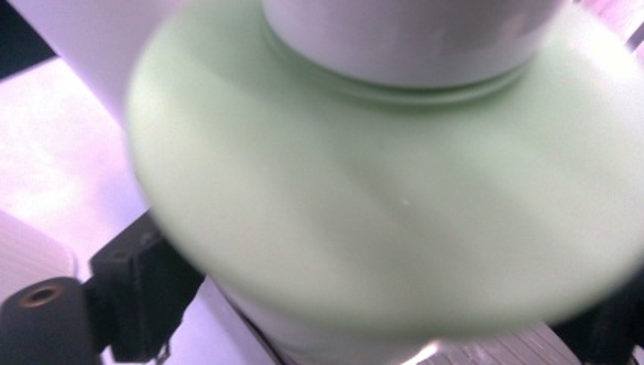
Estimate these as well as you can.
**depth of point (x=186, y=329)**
20.1 cm.

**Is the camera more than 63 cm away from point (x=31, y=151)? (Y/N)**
N.

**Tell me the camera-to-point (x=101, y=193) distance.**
25.4 cm.

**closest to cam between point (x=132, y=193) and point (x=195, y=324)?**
Point (x=195, y=324).

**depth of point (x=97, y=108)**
30.3 cm.

